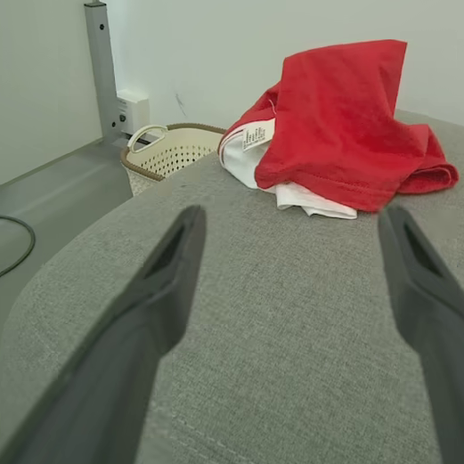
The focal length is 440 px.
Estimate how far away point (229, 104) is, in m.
0.852
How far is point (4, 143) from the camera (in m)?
0.762
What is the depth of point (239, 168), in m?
0.351
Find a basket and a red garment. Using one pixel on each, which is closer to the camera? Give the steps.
Basket: at (189, 141), depth ≈ 88.7 cm
Red garment: at (346, 151), depth ≈ 32.2 cm
Comparison: 32.2 < 88.7
Closer to the camera: red garment
